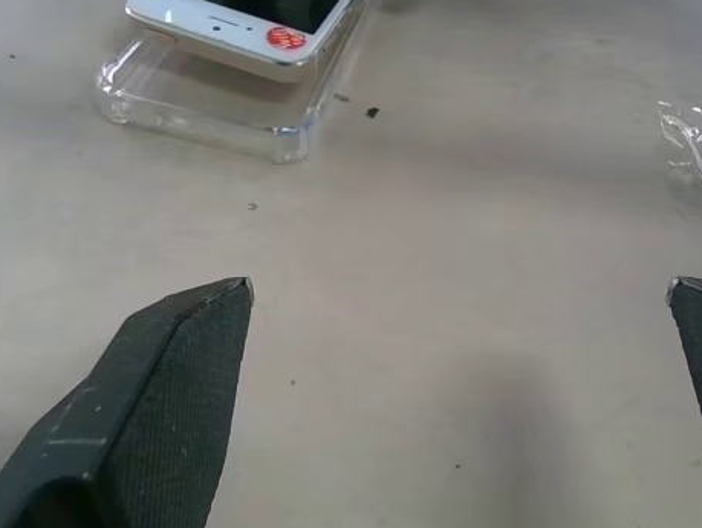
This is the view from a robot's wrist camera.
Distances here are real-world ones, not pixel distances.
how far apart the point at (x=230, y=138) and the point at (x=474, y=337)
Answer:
3.3 inches
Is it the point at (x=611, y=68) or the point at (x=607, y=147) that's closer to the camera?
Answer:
The point at (x=607, y=147)
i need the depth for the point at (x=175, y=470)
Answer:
2.8 inches
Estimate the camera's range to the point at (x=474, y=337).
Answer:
5.1 inches
